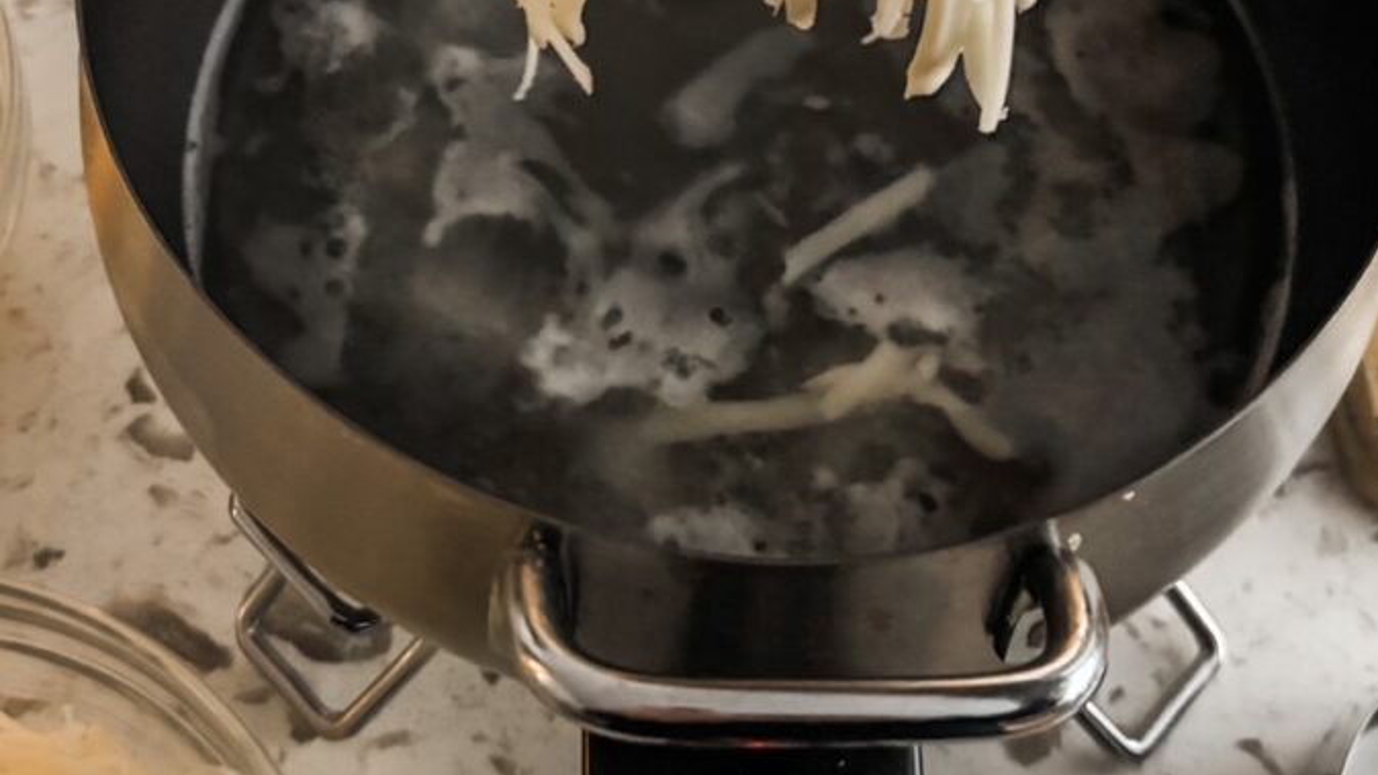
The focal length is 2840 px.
Estimate the actual length of the pan side handle near column 806, row 700. Report lengths in meters.
Answer: Around 0.103 m
From this vantage point, how far off is the pan side handle near column 806, row 700 in meters?
Answer: Around 0.495 m
